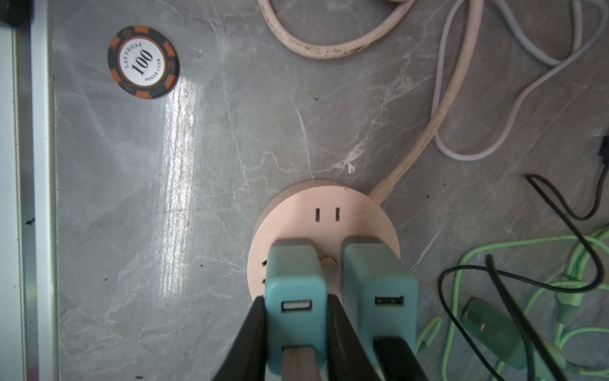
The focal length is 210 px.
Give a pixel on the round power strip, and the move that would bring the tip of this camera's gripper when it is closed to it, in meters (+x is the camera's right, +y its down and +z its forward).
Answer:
[329,201], offset (0.019, -0.042, 0.035)

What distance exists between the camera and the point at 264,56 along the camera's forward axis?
0.143 meters

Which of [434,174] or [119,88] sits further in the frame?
[434,174]

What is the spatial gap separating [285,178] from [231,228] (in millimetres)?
52

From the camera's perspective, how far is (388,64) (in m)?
0.154

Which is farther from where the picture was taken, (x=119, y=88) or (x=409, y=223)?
(x=409, y=223)

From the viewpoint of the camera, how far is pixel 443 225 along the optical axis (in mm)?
175

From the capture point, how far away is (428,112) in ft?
0.531

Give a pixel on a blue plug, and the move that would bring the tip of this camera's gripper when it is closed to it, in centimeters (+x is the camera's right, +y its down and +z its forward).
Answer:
[295, 280], offset (-0.2, -1.6, -1.1)

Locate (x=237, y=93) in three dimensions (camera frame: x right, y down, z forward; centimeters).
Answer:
(-4.1, -5.8, 14.4)

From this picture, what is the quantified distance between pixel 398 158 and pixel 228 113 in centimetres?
12.8

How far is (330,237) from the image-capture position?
0.133 m

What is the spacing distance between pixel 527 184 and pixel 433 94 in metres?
0.113

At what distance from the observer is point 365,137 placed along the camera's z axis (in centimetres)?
15.8

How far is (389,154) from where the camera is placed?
0.531ft

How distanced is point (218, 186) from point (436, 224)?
174 mm

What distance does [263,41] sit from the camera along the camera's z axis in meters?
0.142

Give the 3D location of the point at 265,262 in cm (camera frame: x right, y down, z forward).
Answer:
(-2.0, 4.4, 13.3)

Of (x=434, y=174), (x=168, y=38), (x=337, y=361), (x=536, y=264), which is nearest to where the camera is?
(x=337, y=361)
